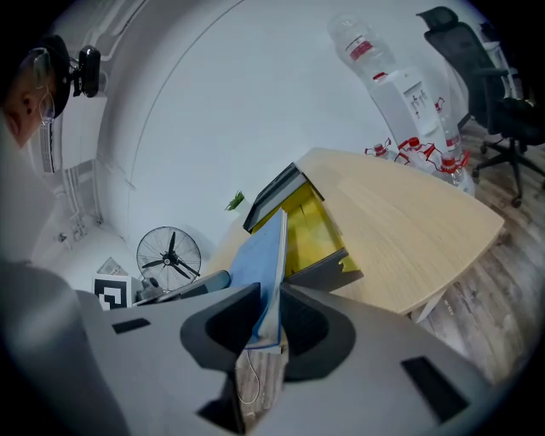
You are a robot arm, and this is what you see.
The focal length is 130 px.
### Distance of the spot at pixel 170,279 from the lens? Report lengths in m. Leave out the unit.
1.181

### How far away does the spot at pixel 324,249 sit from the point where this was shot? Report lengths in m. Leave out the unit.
0.174

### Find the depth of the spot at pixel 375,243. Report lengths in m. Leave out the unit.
0.124

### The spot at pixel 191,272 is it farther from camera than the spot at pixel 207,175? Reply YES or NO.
YES

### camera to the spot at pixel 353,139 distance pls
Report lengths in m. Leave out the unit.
0.750

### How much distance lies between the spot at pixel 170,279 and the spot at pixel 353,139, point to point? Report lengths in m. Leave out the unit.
2.217

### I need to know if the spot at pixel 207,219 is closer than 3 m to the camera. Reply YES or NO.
YES

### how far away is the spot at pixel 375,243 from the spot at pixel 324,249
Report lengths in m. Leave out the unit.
0.069

